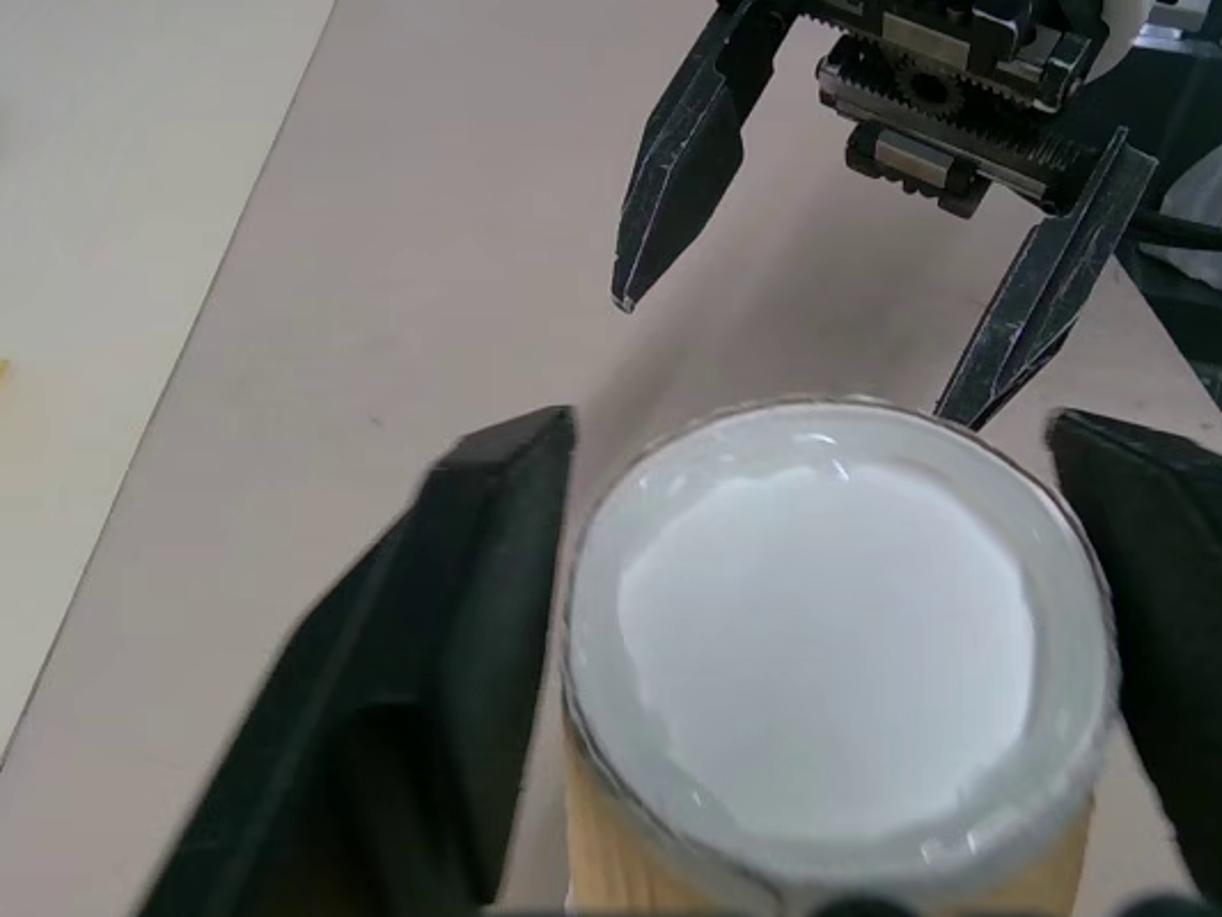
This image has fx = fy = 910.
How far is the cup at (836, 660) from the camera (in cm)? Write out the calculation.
Actual size ≈ 4.6 cm
Edges: (562, 660), (1115, 660)
Size in pixels = 1115 - 562 = 553 px
Depth = focal length * actual size / size in pixels = 910 * 4.6 / 553 = 7.6 cm
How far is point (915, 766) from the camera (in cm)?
6.9
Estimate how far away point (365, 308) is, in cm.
34.9
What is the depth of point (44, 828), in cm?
21.6
